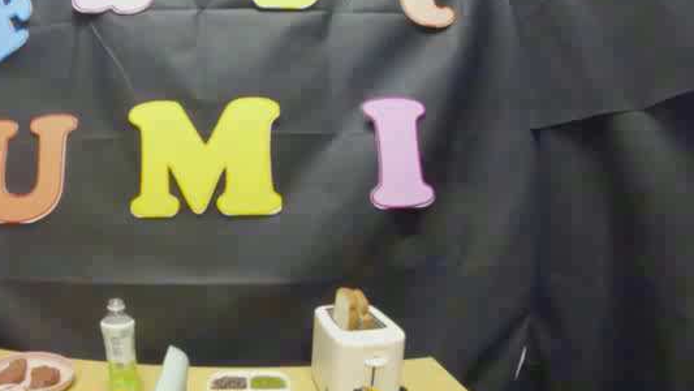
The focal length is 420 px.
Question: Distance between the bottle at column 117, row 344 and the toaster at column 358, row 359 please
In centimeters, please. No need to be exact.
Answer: About 41 cm.

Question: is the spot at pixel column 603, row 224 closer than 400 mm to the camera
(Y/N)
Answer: N.

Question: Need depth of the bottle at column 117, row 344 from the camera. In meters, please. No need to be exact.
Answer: About 0.59 m.

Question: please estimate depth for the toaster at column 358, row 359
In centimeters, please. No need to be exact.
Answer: About 62 cm.

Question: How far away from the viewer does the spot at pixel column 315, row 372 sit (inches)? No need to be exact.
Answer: About 28 in.

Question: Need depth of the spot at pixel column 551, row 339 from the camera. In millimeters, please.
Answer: About 942 mm.

